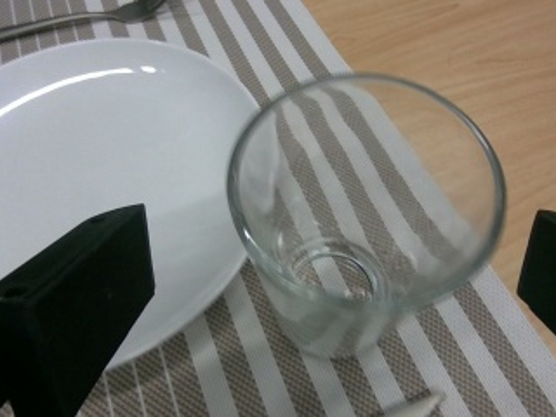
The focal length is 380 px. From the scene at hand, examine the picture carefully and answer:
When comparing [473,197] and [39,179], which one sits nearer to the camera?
[473,197]

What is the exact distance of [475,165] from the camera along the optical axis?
3.72 inches

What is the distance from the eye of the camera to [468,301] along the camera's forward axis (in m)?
0.178

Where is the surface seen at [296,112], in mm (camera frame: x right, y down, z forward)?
(5, -26, 103)

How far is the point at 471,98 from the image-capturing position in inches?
9.37

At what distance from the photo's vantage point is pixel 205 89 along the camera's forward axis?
0.231m

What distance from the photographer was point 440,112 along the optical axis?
3.85 inches

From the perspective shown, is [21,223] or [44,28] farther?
[44,28]

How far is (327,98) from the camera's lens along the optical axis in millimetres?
103

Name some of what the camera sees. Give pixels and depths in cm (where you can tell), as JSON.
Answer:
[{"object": "white plate", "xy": [63, 174], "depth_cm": 21.7}, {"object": "clear empty glass", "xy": [367, 216]}, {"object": "striped placemat", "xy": [473, 339], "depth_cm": 17.0}]

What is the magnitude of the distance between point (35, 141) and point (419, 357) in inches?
9.35

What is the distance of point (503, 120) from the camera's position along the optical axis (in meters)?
0.228

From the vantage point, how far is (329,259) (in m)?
0.191

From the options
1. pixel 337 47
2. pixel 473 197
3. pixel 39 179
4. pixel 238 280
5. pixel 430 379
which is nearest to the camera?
pixel 473 197

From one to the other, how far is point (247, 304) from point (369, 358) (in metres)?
0.062

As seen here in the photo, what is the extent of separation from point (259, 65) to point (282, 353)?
18.6 cm

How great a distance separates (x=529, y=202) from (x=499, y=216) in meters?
0.149

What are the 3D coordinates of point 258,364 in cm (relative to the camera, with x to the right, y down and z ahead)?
(-0.9, 7.0, 17.0)
